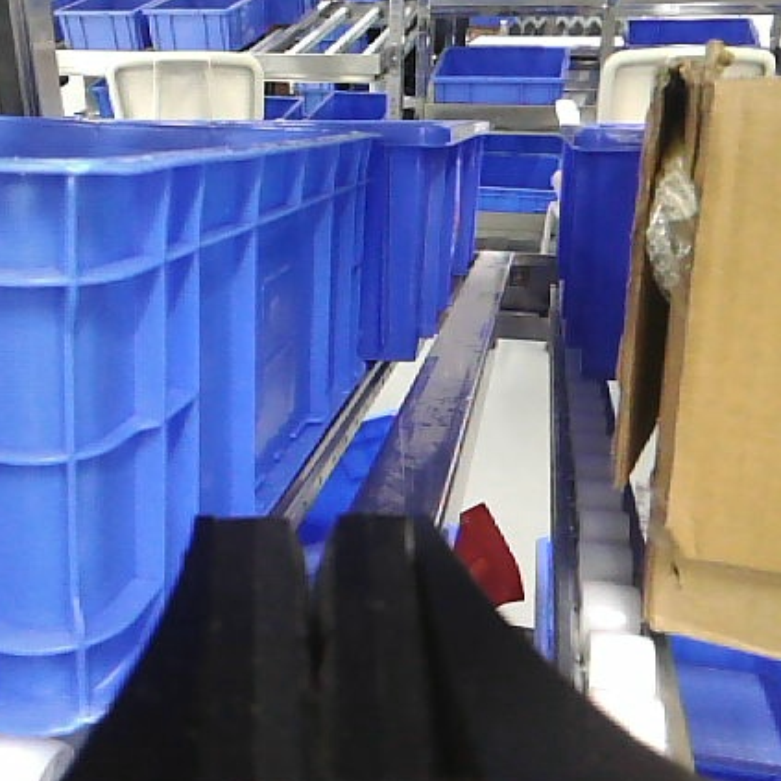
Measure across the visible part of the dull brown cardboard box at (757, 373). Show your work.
Actual span ≈ 18.8 cm
Edge pixels: (757, 78), (757, 652)
Span in pixels = 652 - 78 = 574 px
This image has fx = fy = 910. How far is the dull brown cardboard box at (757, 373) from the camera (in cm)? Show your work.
Distance = focal length * actual span / span in pixels = 910 * 18.8 / 574 = 29.8 cm
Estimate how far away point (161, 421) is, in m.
0.269
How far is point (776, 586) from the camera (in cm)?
30.2
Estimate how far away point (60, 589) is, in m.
0.251
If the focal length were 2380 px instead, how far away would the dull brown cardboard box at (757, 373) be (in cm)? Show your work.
Distance = focal length * actual span / span in pixels = 2380 * 18.8 / 574 = 78.0 cm
